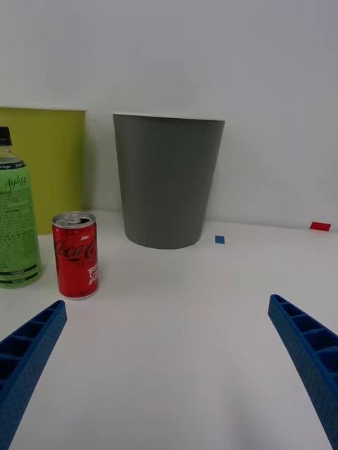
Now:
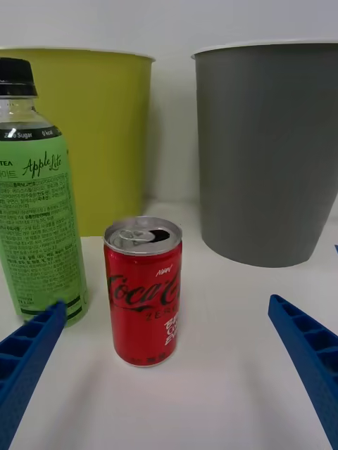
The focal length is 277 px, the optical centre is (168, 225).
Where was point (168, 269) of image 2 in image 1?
[87, 237]
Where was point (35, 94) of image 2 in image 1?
[10, 144]
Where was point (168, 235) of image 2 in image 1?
[88, 220]
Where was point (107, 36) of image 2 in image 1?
[53, 88]
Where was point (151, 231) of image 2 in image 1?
[79, 219]
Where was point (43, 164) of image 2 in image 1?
[16, 182]
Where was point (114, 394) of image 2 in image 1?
hidden
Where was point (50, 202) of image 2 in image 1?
[19, 203]
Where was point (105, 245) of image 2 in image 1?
[53, 225]
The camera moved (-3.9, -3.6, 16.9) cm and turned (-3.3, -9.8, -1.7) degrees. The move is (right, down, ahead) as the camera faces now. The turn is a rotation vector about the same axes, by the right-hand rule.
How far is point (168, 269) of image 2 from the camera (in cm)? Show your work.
In image 1: (87, 237)
Lens distortion: small
With the camera's turn undone = (87, 237) rotated by (3.3, 9.8, 1.7) degrees = (136, 219)
Parallax in y = 219 - 269 = -50 px
Pixels from centre = 219 - 225 = -6 px
Depth = (focal length * move down - pixels from centre * move ahead) / parallax = (277 * (-3.6) - (-6) * 16.9) / (-50) = (-997.2 - (-101.4)) / (-50) = -895.8 / (-50) = 17.9 cm
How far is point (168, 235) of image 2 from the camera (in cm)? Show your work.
In image 1: (88, 220)
Lens distortion: small
With the camera's turn undone = (88, 220) rotated by (3.3, 9.8, 1.7) degrees = (138, 203)
Parallax in y = 203 - 235 = -32 px
Pixels from centre = 203 - 225 = -22 px
Depth = (focal length * move down - pixels from centre * move ahead) / parallax = (277 * (-3.6) - (-22) * 16.9) / (-32) = (-997.2 - (-371.8)) / (-32) = -625.4 / (-32) = 19.5 cm
